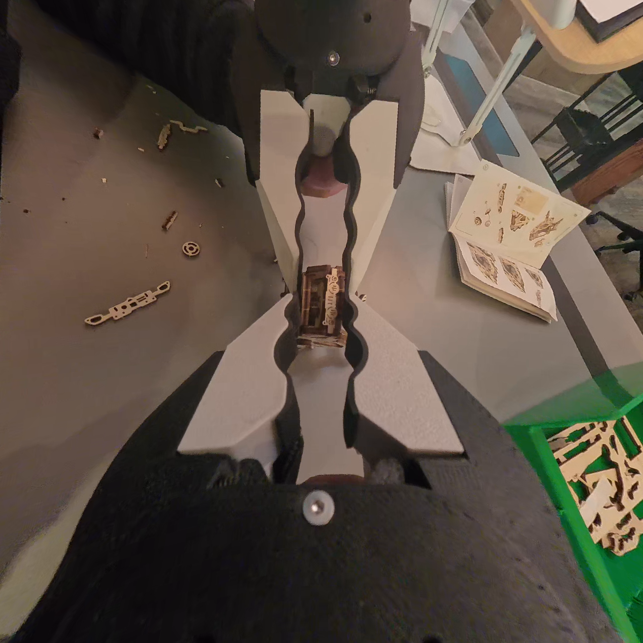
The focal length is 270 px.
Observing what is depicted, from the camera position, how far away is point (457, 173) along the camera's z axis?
399mm

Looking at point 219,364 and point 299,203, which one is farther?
point 299,203

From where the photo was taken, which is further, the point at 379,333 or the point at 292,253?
the point at 292,253

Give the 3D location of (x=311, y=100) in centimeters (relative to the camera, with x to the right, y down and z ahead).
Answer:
(-0.5, -12.3, 15.0)

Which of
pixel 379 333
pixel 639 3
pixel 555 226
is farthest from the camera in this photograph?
pixel 555 226

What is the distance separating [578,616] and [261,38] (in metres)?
0.21

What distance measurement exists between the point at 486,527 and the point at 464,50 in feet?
2.83

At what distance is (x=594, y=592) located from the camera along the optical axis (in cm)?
19.3

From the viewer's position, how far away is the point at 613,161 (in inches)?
73.70

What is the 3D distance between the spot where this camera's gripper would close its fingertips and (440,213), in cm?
28.8

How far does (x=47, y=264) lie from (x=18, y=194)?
59 mm

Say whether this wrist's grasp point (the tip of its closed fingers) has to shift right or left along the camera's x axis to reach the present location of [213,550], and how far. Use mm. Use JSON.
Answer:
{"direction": "left", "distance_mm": 18}

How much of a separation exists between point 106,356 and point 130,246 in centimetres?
8.6

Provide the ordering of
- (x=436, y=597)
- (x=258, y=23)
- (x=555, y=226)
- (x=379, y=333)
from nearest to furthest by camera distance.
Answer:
(x=436, y=597) → (x=379, y=333) → (x=258, y=23) → (x=555, y=226)

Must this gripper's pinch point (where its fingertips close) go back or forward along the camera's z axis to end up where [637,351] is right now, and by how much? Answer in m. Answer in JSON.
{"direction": "forward", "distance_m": 0.261}

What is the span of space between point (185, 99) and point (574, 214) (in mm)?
477

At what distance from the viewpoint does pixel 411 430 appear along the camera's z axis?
6.7cm

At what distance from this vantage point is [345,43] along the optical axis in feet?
0.42

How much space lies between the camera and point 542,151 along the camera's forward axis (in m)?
2.15

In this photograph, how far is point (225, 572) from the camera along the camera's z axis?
0.137 ft

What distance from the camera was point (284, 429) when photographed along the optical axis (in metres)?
0.07

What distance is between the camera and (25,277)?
0.18 metres

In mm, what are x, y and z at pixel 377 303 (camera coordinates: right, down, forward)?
(57, -18, 272)

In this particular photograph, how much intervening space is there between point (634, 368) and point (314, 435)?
1.291 ft

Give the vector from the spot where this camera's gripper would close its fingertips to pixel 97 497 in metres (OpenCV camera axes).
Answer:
(-0.046, 0.050, -0.098)

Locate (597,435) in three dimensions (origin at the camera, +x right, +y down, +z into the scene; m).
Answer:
(0.312, 0.129, 0.305)

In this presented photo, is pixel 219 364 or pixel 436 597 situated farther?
pixel 219 364
